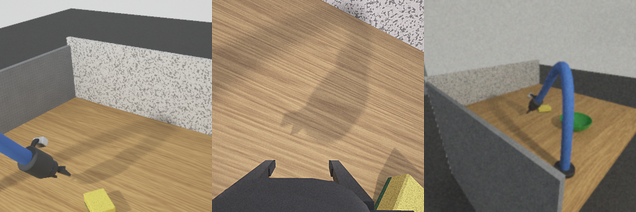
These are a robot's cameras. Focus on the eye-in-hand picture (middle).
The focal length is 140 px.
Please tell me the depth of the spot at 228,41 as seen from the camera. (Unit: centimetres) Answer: The camera is separated from the spot at 228,41 by 22.9 cm.
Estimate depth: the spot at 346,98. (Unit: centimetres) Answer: The depth of the spot at 346,98 is 25.6 cm.
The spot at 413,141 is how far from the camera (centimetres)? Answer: Along the camera's viewing axis, the spot at 413,141 is 25.7 cm out.
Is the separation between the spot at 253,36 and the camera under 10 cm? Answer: no
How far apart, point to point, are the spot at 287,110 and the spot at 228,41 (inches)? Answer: The real-world distance between the spot at 287,110 and the spot at 228,41 is approximately 6.3 in.
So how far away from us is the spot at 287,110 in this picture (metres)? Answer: The estimated depth of the spot at 287,110 from the camera is 0.198 m.
